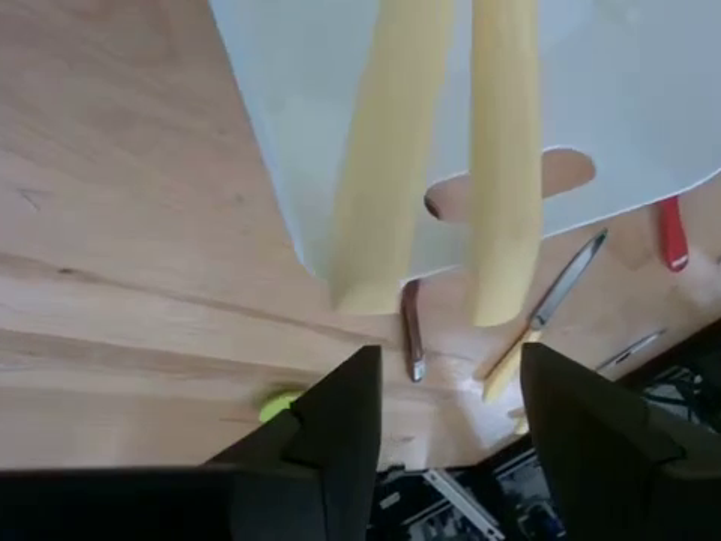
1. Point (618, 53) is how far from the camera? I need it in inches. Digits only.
6.4
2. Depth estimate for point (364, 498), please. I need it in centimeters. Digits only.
8.3
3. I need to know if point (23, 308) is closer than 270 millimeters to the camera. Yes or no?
yes
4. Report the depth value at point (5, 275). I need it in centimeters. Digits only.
19.5
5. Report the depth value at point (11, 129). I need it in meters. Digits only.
0.153
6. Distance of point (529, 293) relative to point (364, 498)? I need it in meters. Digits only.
0.288
